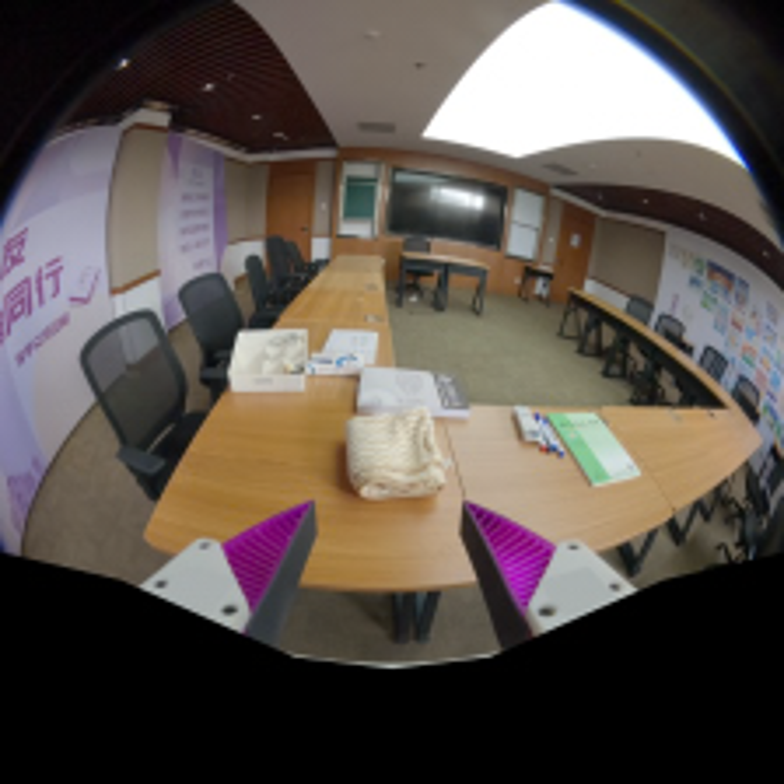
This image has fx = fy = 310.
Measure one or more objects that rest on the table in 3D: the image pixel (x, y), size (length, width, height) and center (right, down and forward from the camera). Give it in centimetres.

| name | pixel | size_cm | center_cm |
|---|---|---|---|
| cream knitted blanket | [393, 456] | [17.2, 16.0, 7.1] | [0.1, 12.4, 57.3] |

